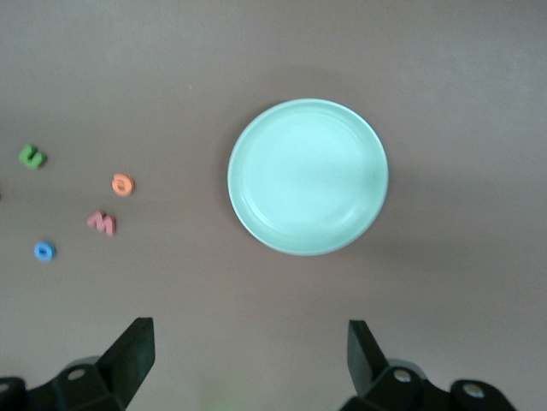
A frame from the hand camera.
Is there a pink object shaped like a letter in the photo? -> Yes, there is a pink letter-shaped piece on the left side.
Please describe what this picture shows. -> The picture shows a pale turquoise plate on a plain grey surface, with several small colourful letter-shaped pieces to its left and two black gripper fingers at the bottom edge.
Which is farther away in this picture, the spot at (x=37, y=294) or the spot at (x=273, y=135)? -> the spot at (x=37, y=294)
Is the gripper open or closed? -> The gripper is open.
